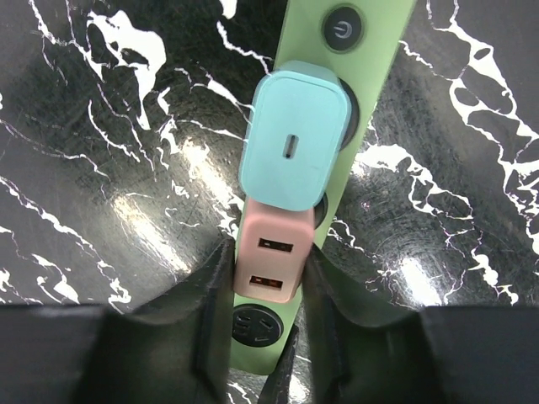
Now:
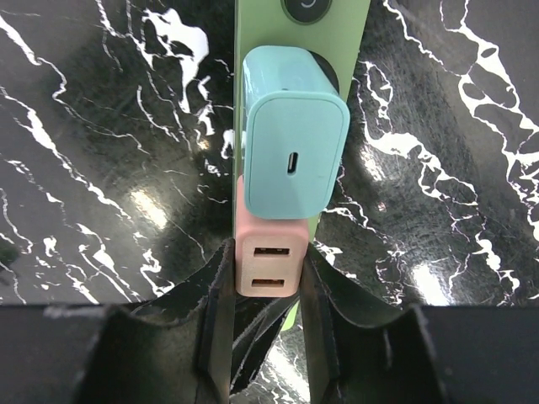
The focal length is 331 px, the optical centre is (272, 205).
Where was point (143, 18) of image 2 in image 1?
[87, 23]
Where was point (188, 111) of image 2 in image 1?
[147, 127]
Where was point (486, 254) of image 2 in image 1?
[483, 270]
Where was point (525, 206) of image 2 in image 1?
[523, 218]
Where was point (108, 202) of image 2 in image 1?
[65, 230]
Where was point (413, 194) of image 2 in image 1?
[404, 209]
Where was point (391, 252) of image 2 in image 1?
[381, 271]
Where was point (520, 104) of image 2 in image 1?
[517, 110]
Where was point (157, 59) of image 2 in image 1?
[107, 69]
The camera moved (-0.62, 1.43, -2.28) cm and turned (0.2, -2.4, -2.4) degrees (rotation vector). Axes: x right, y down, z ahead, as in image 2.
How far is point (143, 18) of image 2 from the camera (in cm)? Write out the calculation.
Same point in image 1: (87, 23)
Lens distortion: small
Corrected for the turn = (87, 23) rotated by (-0.2, 2.4, 2.4) degrees = (113, 21)
Parallax in x = 113 − 143 = -30 px
Pixels from centre = 113 − 272 = -159 px
Depth = (focal length × move right − pixels from centre × move ahead) ÷ parallax = (331 × (-0.62) − (-159) × (-2.28)) ÷ (-30) = (-205.22 − 362.52) ÷ (-30) = -567.74 ÷ (-30) = 18.9 cm
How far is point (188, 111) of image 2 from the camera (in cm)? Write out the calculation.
Same point in image 1: (147, 127)
Lens distortion: small
Corrected for the turn = (147, 127) rotated by (-0.2, 2.4, 2.4) degrees = (166, 125)
Parallax in x = 166 − 188 = -22 px
Pixels from centre = 166 − 272 = -106 px
Depth = (focal length × move right − pixels from centre × move ahead) ÷ parallax = (331 × (-0.62) − (-106) × (-2.28)) ÷ (-22) = (-205.22 − 241.68) ÷ (-22) = -446.9 ÷ (-22) = 20.3 cm
